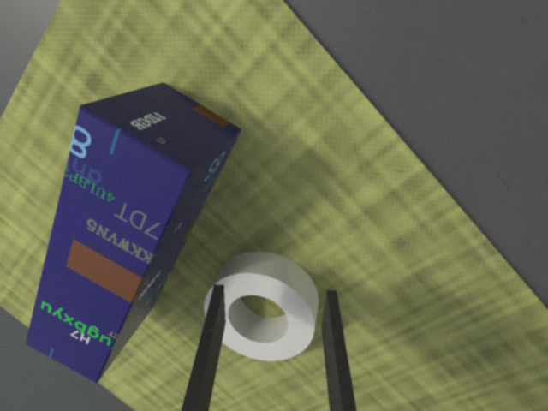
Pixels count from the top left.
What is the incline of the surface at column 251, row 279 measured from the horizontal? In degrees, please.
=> 0
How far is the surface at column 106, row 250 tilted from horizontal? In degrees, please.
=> 0
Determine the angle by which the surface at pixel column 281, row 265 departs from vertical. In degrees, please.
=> 0
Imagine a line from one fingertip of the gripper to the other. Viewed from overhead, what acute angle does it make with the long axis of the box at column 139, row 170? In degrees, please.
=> 64
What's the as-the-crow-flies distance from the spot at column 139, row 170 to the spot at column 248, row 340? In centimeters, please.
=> 12
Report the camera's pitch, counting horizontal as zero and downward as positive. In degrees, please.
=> 61
